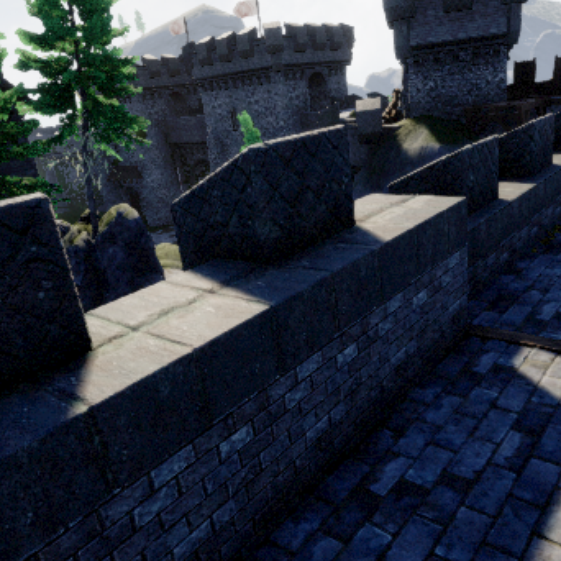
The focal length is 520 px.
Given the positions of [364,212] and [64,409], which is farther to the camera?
[364,212]

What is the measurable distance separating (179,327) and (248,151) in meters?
1.56

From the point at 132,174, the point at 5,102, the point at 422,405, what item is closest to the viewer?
the point at 422,405

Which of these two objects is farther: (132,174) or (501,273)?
(132,174)

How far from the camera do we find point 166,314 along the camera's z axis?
376 cm

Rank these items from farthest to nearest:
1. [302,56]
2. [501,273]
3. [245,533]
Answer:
[302,56] → [501,273] → [245,533]

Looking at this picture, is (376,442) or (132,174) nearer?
(376,442)

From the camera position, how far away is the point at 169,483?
3.14 meters

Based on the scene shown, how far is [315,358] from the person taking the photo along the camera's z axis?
4.09m

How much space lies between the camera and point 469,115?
87.1 ft

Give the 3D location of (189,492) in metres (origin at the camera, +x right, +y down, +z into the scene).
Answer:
(-0.56, 1.32, 3.27)

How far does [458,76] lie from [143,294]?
27.6 m

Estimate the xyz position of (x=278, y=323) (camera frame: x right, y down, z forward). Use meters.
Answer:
(-0.01, 0.31, 3.69)

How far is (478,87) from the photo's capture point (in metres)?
27.3

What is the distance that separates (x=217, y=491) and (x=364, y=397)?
179 centimetres

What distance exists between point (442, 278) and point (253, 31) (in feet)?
139

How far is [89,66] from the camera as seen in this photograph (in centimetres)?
2170

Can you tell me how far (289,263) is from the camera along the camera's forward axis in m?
4.46

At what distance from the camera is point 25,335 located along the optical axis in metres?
3.04

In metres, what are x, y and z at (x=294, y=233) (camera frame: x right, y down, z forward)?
(0.14, -0.41, 4.68)

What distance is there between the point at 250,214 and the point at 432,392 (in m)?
2.64

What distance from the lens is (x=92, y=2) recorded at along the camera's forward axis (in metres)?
21.2

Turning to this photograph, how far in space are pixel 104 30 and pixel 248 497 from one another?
21987 millimetres
